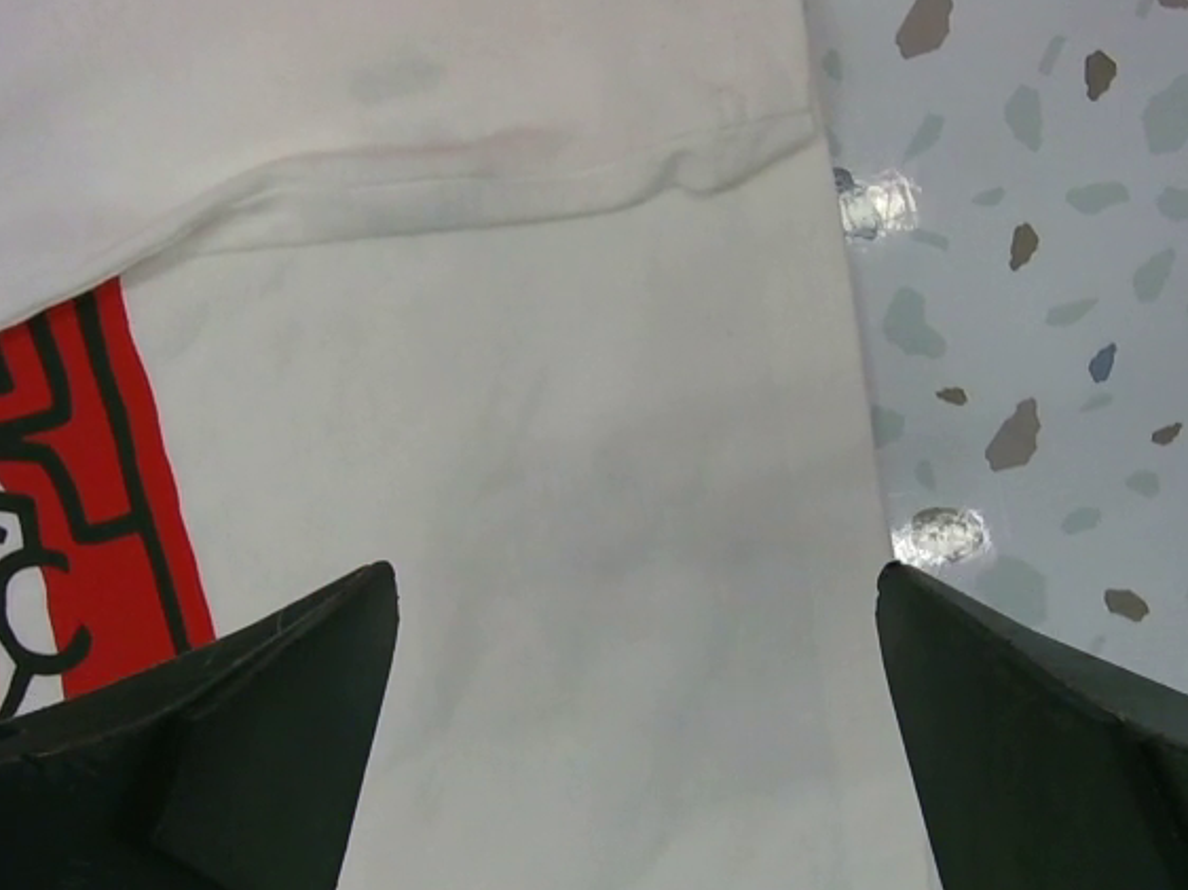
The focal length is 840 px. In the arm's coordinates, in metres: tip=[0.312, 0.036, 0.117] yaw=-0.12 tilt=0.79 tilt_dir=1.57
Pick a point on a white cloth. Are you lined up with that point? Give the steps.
White cloth: pixel (140, 113)
Going straight down, the gripper lands at: (677, 511)
Offset right in the image ~ -0.164 m
Offset up in the image ~ 0.120 m
Image right, in the arm's axes = (cos(yaw), sin(yaw)) = (cos(-0.12), sin(-0.12)) = (0.993, -0.120)
Image up, in the arm's axes = (-sin(yaw), cos(yaw)) = (0.120, 0.993)
Move = offset right * image right + offset up * image up = -0.164 * (0.993, -0.120) + 0.120 * (0.120, 0.993) = (-0.148, 0.139) m
Goal = tip + move = (0.312, 0.036) + (-0.148, 0.139) = (0.164, 0.175) m
Length of the move = sqrt((-0.148)**2 + 0.139**2) = 0.203 m
Lined up (within 0.02 m)? 0.203 >= 0.02, so no
